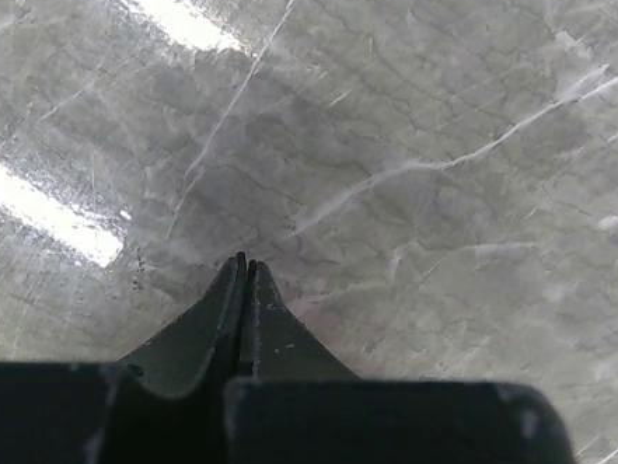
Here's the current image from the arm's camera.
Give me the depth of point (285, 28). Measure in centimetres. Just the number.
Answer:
14.8
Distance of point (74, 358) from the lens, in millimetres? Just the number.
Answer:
159
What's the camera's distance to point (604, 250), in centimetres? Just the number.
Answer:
18.6
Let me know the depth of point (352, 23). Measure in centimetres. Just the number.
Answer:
15.1
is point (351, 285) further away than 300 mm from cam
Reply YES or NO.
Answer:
NO.
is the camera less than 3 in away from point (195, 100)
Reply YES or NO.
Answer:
NO.
